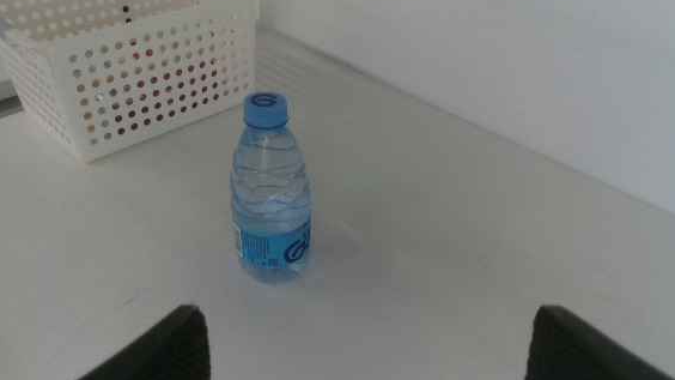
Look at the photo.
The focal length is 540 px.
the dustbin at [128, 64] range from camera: 22.0 in.
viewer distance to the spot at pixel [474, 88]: 26.3 in.
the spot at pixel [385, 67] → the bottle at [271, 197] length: 15.7 in.
